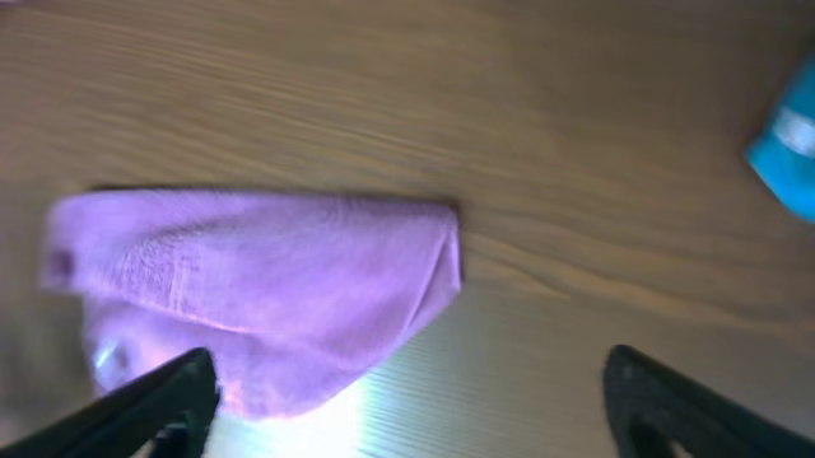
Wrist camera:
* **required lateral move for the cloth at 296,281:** Left.
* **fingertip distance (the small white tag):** 0.311m.
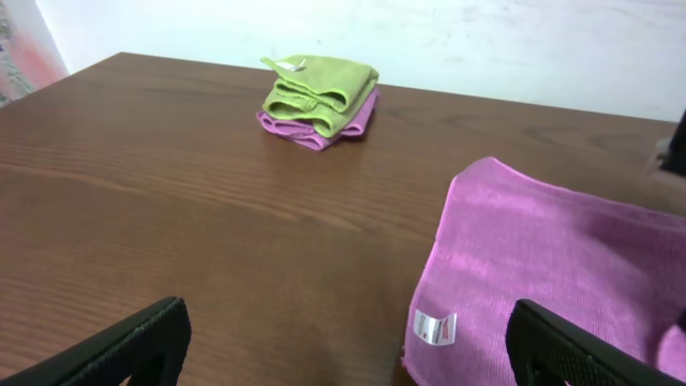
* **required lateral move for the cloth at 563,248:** Right.
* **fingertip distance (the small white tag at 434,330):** 0.186m.
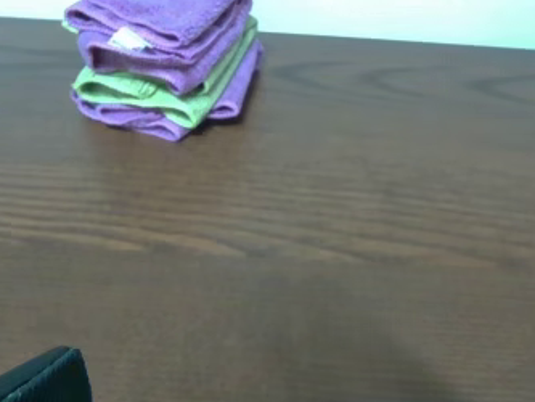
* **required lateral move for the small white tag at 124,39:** Left.
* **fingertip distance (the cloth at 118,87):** 0.359m.
